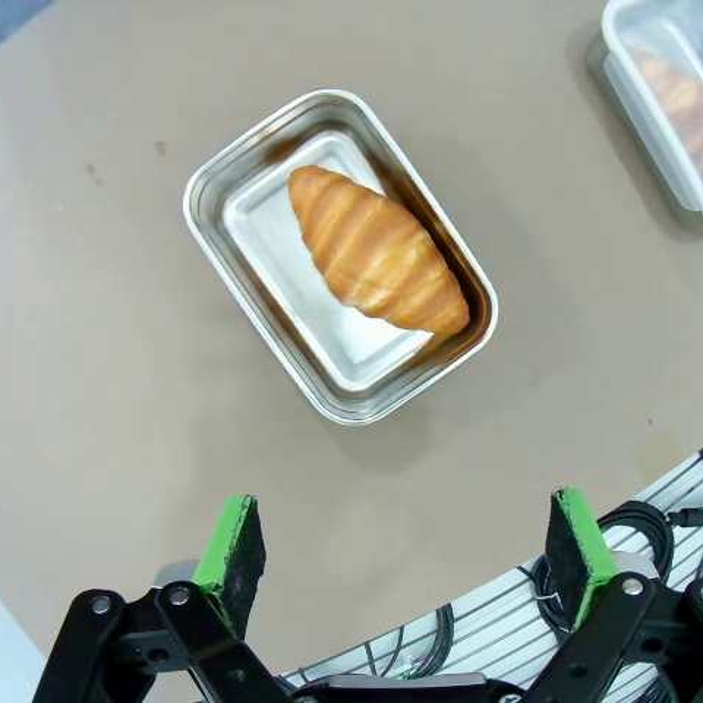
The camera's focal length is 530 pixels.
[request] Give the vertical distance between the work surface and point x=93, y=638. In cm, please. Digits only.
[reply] 28.9
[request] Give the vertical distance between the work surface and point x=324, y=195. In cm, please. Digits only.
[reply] 3.3
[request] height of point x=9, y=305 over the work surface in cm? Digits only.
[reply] 0.0
